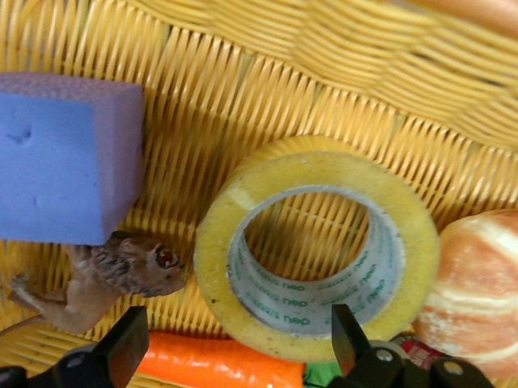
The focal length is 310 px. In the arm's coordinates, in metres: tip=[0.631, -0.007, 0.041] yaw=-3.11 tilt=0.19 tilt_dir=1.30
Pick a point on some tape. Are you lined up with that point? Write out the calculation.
Tape: pixel (279, 315)
Where the gripper would land: (240, 309)
Gap right in the picture ≈ 0.021 m
Gap up in the picture ≈ -0.008 m
Picture right, in the arm's axes = (cos(yaw), sin(yaw)) = (cos(-3.11), sin(-3.11)) = (-1.000, -0.032)
Picture up, in the arm's axes = (-sin(yaw), cos(yaw)) = (0.032, -1.000)
Move = gap right * picture right + gap up * picture up = 0.021 * (-1.000, -0.032) + (-0.008) * (0.032, -1.000) = (-0.021, 0.007) m
Goal = tip + move = (0.631, -0.007) + (-0.021, 0.007) = (0.610, 0.000) m
Length of the move = sqrt((-0.021)^2 + 0.007^2) = 0.022 m
Lined up (within 0.02 m)? 0.022 >= 0.02, so no
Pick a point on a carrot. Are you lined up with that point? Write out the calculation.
Carrot: pixel (197, 363)
Where the gripper would land: (240, 309)
Gap right in the picture ≈ -0.031 m
Gap up in the picture ≈ -0.053 m
Picture right, in the arm's axes = (cos(yaw), sin(yaw)) = (cos(-3.11), sin(-3.11)) = (-1.000, -0.032)
Picture up, in the arm's axes = (-sin(yaw), cos(yaw)) = (0.032, -1.000)
Move = gap right * picture right + gap up * picture up = -0.031 * (-1.000, -0.032) + (-0.053) * (0.032, -1.000) = (0.029, 0.054) m
Goal = tip + move = (0.631, -0.007) + (0.029, 0.054) = (0.660, 0.047) m
Length of the move = sqrt(0.029^2 + 0.054^2) = 0.061 m
Lined up (within 0.02 m)? 0.061 >= 0.02, so no
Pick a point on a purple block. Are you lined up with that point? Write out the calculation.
Purple block: pixel (73, 170)
Where the gripper would land: (240, 309)
Gap right in the picture ≈ -0.061 m
Gap up in the picture ≈ 0.080 m
Picture right, in the arm's axes = (cos(yaw), sin(yaw)) = (cos(-3.11), sin(-3.11)) = (-1.000, -0.032)
Picture up, in the arm's axes = (-sin(yaw), cos(yaw)) = (0.032, -1.000)
Move = gap right * picture right + gap up * picture up = -0.061 * (-1.000, -0.032) + 0.080 * (0.032, -1.000) = (0.064, -0.078) m
Goal = tip + move = (0.631, -0.007) + (0.064, -0.078) = (0.695, -0.085) m
Length of the move = sqrt(0.064^2 + (-0.078)^2) = 0.101 m
Lined up (within 0.02 m)? 0.101 >= 0.02, so no
